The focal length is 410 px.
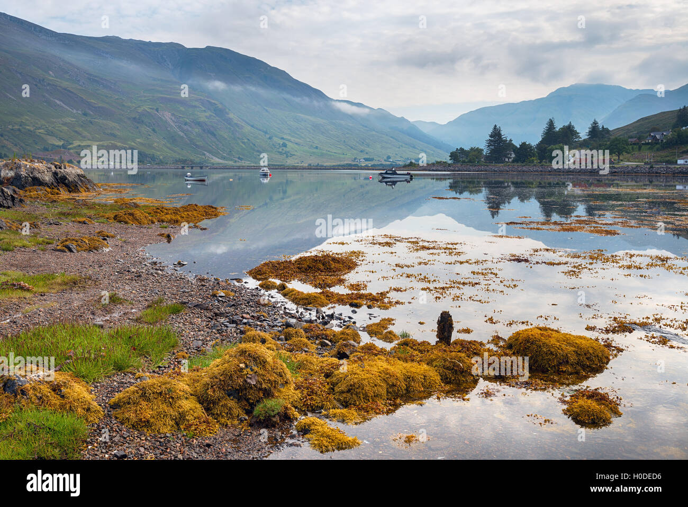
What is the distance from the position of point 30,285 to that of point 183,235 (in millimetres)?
23642

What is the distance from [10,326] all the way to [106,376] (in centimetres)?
653

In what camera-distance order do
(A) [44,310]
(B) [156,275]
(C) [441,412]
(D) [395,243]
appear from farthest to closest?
(D) [395,243], (B) [156,275], (A) [44,310], (C) [441,412]

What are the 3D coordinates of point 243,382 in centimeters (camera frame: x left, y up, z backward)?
(283, -363, -1152)

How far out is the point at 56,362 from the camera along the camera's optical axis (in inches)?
476

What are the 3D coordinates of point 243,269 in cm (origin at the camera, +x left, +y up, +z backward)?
(736, -117, -3000)

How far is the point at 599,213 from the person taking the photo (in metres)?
59.8

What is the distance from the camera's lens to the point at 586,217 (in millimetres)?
56312

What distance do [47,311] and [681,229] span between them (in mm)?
57901

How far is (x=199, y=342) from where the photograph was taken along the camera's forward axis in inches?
616

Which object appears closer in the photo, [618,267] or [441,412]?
[441,412]

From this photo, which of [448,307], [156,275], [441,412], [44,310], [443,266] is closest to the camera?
[441,412]

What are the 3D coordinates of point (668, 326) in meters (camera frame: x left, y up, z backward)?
(-14.72, -3.29, -18.53)

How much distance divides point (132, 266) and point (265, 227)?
23578 mm

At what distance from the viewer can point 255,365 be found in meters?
11.8

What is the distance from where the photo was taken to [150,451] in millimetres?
9266

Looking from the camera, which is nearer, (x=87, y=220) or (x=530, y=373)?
(x=530, y=373)

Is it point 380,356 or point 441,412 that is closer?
point 441,412

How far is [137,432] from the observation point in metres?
9.77

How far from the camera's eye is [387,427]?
36.6ft

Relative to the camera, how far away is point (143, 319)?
57.1 feet

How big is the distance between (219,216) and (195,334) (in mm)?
44331

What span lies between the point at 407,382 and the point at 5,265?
2545 centimetres
